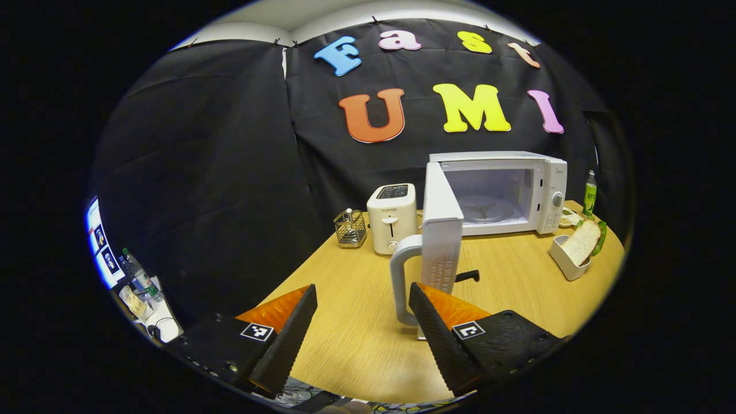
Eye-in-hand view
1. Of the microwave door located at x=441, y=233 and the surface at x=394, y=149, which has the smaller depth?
The microwave door located at x=441, y=233.
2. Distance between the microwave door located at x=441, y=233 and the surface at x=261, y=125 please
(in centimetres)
87.7 centimetres.
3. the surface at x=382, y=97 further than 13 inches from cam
Yep.
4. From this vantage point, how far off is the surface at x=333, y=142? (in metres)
0.800 metres.
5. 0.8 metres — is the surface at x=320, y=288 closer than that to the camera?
Yep.
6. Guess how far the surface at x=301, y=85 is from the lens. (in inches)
28.9 inches.
